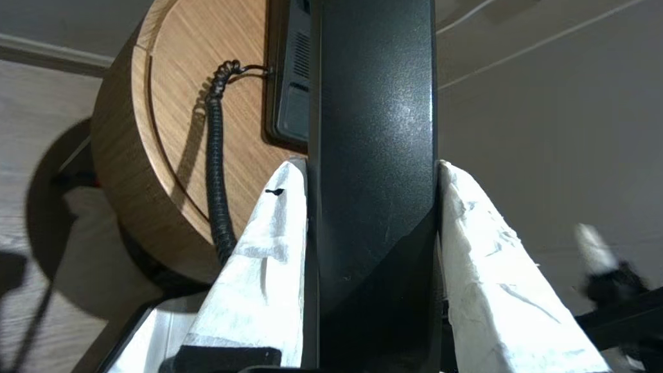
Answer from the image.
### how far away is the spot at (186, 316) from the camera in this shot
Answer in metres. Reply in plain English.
It's roughly 0.700 metres from the lens.

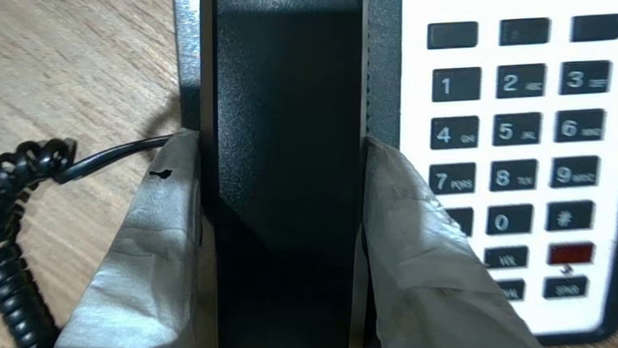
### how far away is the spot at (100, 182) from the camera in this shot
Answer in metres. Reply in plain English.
It's roughly 0.212 metres from the lens.

